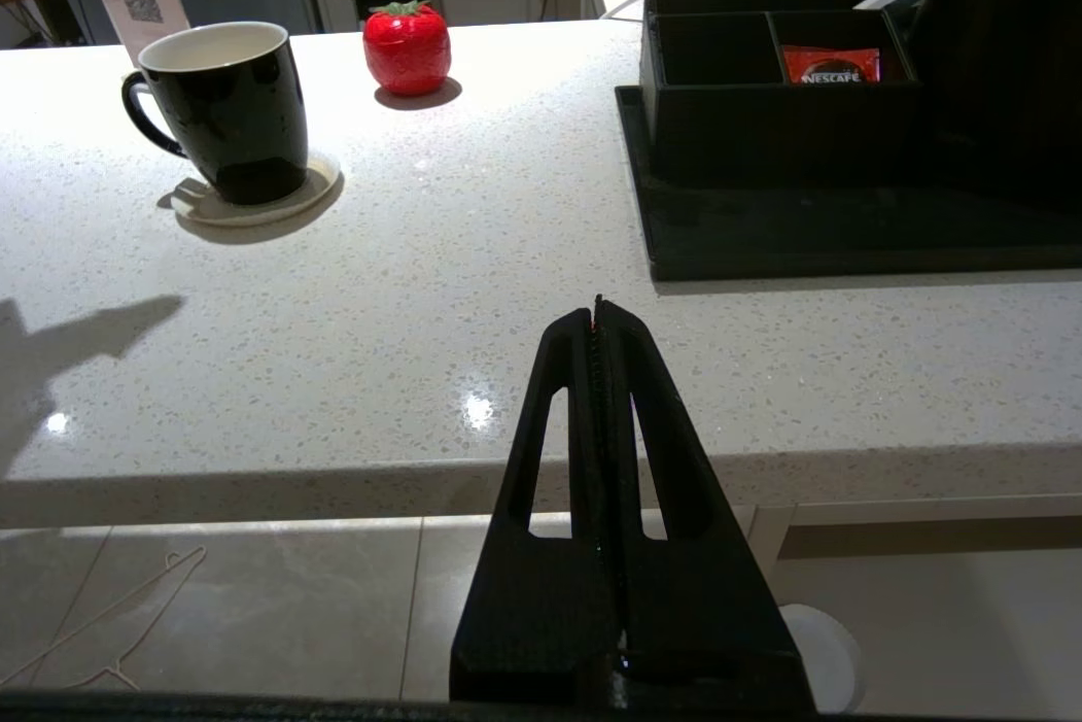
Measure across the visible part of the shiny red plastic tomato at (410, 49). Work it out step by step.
True size ≈ 7.1 cm
Edges: (365, 54), (450, 45)
Size in the image = √((450 - 365)² + (54 - 45)²) = 85 px
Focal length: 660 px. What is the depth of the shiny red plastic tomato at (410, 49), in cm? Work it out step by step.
Distance from the camera = focal length × true size / size in the image = 660 × 7.1 / 85 = 55.1 cm
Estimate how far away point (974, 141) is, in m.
0.402
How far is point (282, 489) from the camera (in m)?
0.283
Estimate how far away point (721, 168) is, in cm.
42.4
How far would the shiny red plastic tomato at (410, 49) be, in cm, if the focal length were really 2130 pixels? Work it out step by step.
Distance from the camera = focal length × true size / size in the image = 2130 × 7.1 / 85 = 177.9 cm
